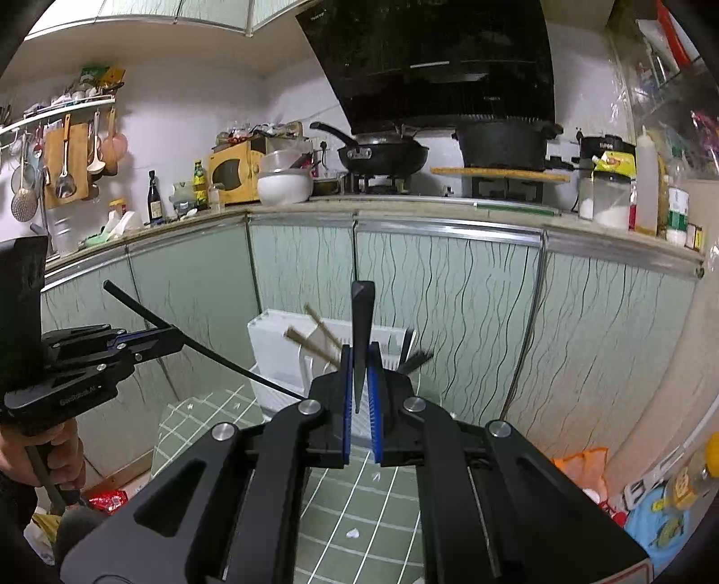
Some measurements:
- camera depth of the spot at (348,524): 10 inches.
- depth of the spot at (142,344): 5 inches.
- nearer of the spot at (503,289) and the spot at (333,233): The spot at (503,289).
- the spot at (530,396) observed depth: 21 inches.
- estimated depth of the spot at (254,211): 35 inches.
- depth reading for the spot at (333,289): 31 inches.
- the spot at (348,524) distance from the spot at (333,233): 26 inches.
